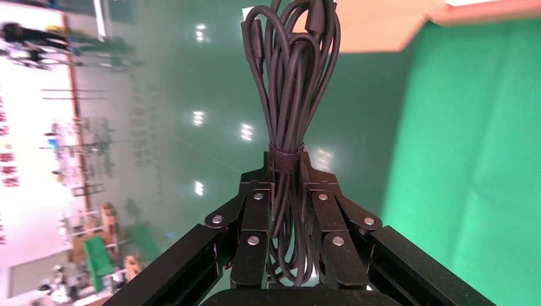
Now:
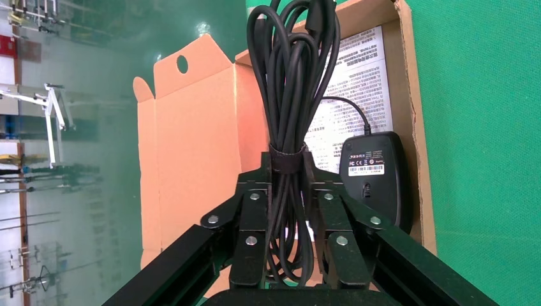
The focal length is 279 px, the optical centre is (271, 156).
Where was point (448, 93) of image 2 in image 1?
out of view
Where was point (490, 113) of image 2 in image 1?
out of view
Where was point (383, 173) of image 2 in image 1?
out of view
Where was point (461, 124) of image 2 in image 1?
out of view
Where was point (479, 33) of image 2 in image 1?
out of view
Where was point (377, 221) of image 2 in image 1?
on the gripper
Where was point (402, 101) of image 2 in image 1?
out of view
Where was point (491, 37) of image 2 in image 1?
out of view
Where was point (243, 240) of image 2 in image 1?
on the gripper
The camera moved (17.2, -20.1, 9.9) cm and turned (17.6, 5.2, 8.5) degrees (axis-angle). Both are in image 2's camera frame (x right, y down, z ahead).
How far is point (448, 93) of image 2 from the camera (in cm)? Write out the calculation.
Same point in image 1: out of view, so can't triangulate
Depth by eye ≈ 21.0 cm
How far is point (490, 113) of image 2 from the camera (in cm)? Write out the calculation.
Same point in image 1: out of view, so can't triangulate
Depth by eye ≈ 19.3 cm
